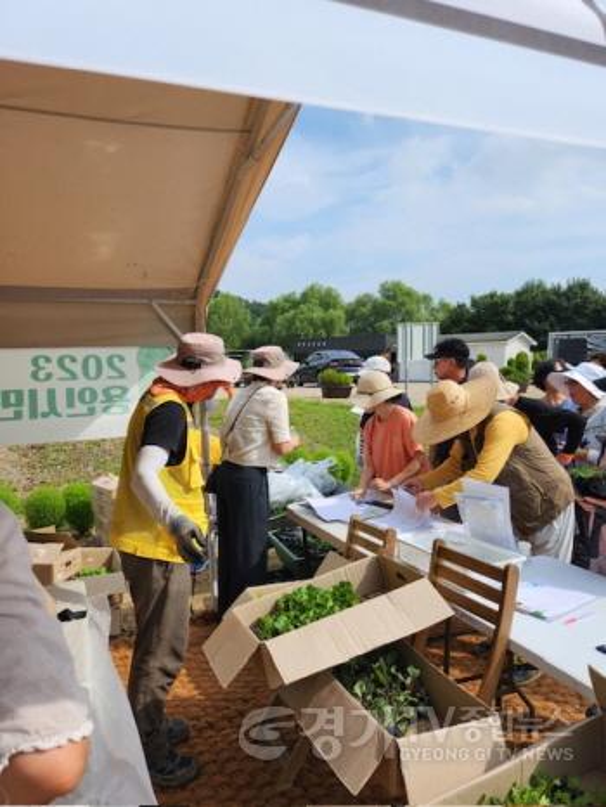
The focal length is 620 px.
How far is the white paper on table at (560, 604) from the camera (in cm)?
198.5
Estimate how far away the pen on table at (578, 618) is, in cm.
186.1
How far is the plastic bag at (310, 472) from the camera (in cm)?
415.2
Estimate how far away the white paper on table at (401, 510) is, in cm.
285.2
